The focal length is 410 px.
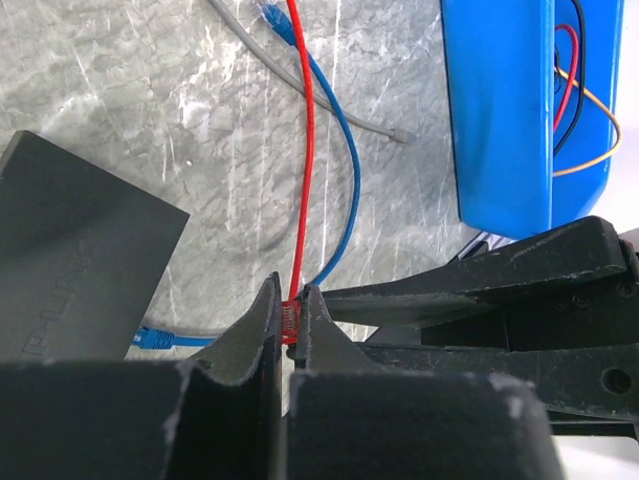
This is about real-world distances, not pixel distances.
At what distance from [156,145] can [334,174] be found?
0.572 feet

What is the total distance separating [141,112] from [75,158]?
61 mm

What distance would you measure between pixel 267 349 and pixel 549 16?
44.5 cm

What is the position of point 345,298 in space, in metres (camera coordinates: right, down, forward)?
(0.010, 0.024, 0.168)

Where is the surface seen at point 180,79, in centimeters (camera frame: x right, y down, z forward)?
(-9.3, -10.8, 27.2)

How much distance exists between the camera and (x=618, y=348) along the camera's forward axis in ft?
0.413

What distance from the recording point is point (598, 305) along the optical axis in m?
0.147

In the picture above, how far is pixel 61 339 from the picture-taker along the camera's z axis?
0.221 m

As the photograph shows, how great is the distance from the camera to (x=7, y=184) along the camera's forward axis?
0.194 m

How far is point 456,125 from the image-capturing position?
20.74 inches

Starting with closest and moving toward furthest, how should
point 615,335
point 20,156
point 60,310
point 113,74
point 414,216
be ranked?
point 615,335, point 20,156, point 60,310, point 113,74, point 414,216

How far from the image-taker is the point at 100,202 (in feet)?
0.739

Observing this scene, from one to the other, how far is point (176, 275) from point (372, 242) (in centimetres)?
22.6

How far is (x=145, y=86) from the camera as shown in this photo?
0.257 meters

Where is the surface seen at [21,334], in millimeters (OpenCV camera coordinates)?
(-154, 49, 207)

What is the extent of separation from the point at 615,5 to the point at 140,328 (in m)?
0.715

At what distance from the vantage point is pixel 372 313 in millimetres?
185

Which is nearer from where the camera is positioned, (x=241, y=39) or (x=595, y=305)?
(x=595, y=305)

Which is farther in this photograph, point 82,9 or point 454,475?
point 82,9

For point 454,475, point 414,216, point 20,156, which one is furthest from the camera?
point 414,216

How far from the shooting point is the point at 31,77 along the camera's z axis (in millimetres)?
215

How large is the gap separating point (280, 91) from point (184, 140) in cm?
9.5
